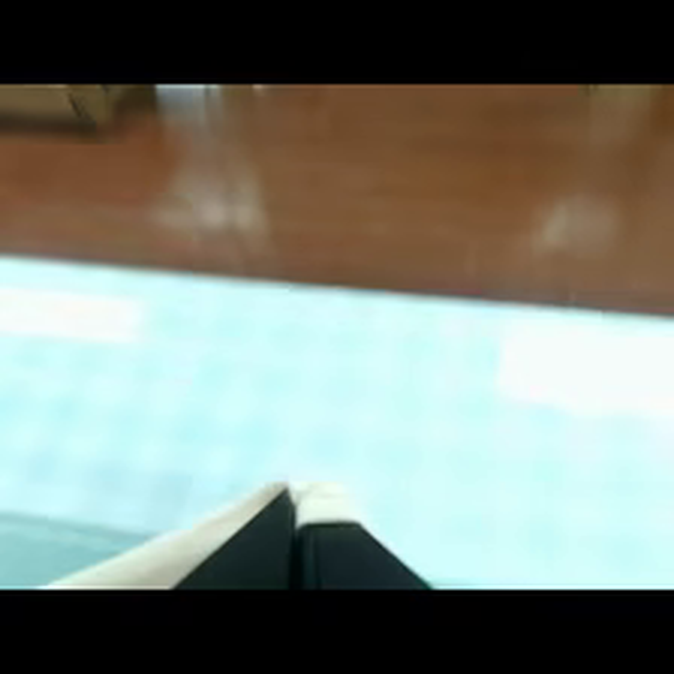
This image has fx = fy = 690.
From the viewpoint of this photo, the surface at (x=368, y=549) is 14.7 cm away.
The image puts the surface at (x=335, y=552) at a depth of 15.2 cm.
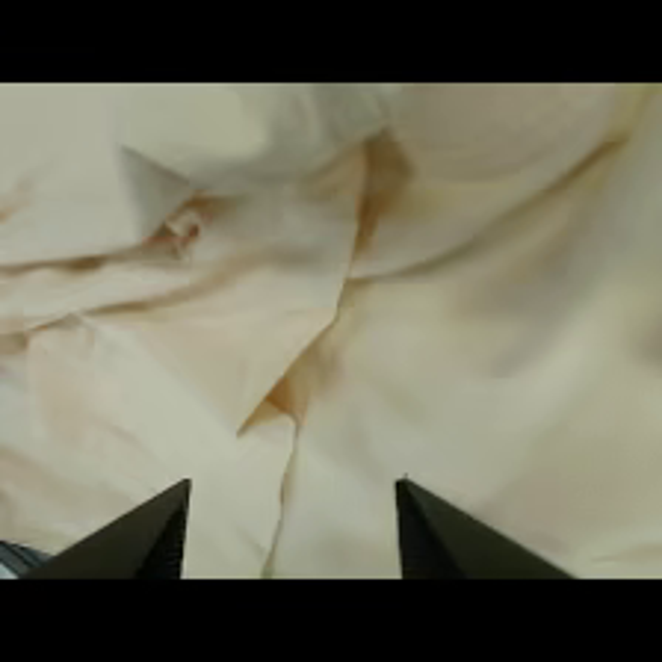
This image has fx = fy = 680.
From the viewpoint of this photo, the surface at (x=554, y=128) is 15.6 cm away.
The image puts the surface at (x=326, y=110) at a depth of 18.8 cm.
